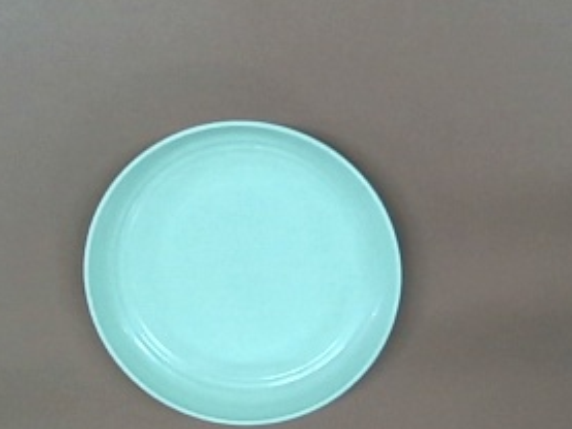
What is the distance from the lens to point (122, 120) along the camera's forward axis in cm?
50.9

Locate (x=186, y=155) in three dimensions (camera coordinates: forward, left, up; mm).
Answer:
(502, 61, 36)

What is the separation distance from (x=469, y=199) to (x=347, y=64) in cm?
11.5

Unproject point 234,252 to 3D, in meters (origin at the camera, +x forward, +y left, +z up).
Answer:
(0.518, 0.033, -0.025)

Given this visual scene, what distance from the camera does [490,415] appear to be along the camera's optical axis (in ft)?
1.767

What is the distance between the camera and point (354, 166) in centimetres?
50.8

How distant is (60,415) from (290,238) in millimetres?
205

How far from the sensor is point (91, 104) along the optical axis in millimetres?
508

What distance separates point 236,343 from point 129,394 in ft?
0.281

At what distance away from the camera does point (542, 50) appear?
0.489 metres

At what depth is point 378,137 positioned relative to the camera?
1.652 feet

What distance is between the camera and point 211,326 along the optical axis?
53.0cm

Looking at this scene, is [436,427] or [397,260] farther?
[436,427]

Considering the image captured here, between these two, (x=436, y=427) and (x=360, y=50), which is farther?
(x=436, y=427)

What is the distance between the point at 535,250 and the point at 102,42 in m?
0.304

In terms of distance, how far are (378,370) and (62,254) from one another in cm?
22.3

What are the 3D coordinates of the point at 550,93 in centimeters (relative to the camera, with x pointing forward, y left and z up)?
(49.3, -16.5, 7.5)

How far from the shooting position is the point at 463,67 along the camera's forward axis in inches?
19.40

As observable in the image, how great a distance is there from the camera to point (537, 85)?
493 millimetres

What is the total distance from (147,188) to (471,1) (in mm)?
231
